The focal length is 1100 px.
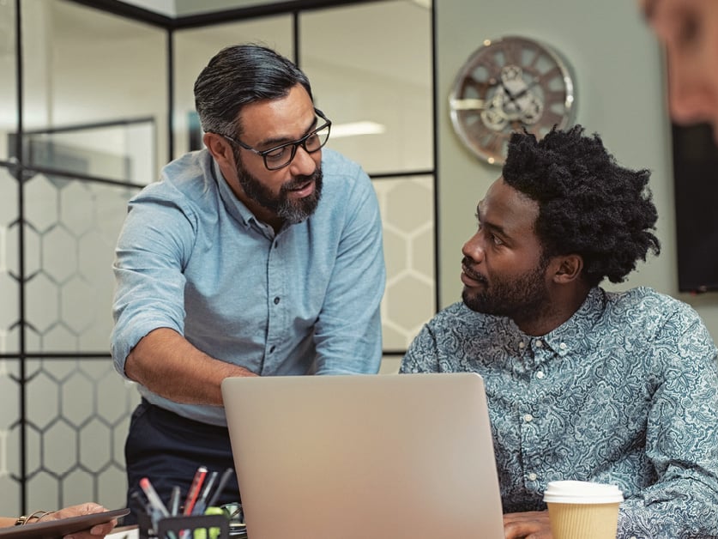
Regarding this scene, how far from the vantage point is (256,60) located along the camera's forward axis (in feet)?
6.41

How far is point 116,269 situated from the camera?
2015 millimetres

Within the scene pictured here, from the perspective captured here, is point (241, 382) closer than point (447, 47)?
Yes

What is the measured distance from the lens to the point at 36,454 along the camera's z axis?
13.4 ft

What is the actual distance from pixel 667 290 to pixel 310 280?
214 centimetres

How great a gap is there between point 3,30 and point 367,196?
2379 mm

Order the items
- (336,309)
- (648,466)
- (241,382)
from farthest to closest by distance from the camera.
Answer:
(336,309)
(648,466)
(241,382)

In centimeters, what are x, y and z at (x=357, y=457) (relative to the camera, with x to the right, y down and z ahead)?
(0, 22, 130)

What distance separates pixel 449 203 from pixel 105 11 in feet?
5.39

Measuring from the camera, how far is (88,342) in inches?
172

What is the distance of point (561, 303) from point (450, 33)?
258cm

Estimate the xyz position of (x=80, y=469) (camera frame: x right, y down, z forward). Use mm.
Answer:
(-1100, 791, 4286)

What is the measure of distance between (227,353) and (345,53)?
8.62 feet

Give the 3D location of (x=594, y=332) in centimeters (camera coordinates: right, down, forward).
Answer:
(40, 11, 188)

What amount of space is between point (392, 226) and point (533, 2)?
102 cm

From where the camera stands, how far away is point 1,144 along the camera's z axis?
13.1 feet

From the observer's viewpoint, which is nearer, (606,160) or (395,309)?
(606,160)

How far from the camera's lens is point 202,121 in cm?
207

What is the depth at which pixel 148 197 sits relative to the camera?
2116 millimetres

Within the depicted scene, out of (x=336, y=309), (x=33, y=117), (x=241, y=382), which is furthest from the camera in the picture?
(x=33, y=117)

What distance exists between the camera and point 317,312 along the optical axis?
6.95 ft

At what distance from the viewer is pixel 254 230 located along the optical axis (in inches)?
84.0

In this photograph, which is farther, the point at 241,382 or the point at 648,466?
the point at 648,466
